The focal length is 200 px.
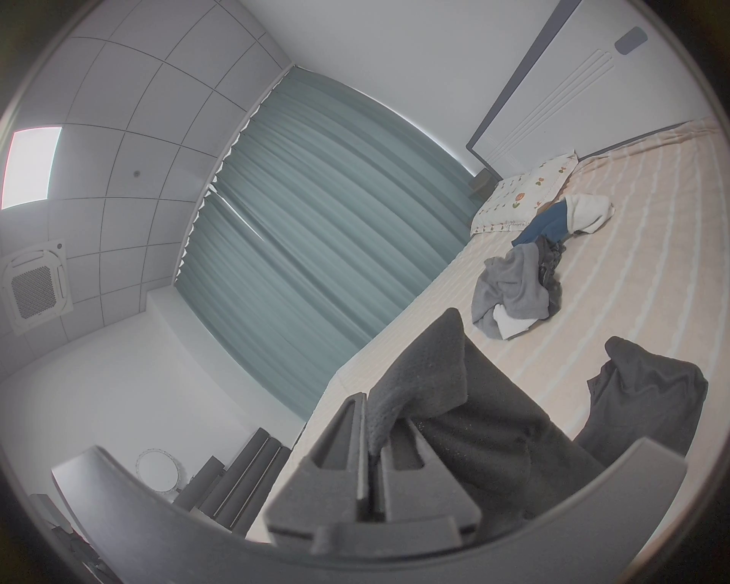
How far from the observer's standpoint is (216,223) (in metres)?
1.88

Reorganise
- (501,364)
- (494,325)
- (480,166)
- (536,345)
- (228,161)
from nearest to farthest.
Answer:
(536,345) → (501,364) → (494,325) → (480,166) → (228,161)

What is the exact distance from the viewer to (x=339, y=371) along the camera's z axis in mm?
1565

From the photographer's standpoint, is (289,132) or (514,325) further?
(289,132)

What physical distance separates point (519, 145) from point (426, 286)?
1211 millimetres

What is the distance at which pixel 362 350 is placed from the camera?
1.51 metres

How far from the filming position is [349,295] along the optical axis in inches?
70.53

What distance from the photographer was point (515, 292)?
1.198 feet

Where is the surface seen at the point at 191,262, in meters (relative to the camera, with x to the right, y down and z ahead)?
(-2.329, -0.406, 2.099)

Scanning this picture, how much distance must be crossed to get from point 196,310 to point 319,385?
2.05 metres

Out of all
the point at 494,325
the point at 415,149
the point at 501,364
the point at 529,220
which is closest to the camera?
the point at 501,364

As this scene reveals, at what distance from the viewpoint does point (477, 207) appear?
1.43 m

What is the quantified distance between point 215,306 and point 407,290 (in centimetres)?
234.4

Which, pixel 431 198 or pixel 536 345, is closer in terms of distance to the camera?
pixel 536 345

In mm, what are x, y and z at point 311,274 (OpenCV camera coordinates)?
(-491, -169, 1811)

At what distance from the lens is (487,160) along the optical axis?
1.01 meters

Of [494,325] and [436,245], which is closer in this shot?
[494,325]

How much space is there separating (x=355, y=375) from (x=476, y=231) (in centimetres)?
117.9

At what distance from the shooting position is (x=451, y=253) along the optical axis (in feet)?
5.06

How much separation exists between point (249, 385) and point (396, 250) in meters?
2.45

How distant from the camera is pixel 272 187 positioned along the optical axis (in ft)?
5.49

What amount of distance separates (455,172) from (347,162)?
3.007 ft

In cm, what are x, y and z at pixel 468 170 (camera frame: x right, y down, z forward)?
(86.2, -101.2, 135.4)
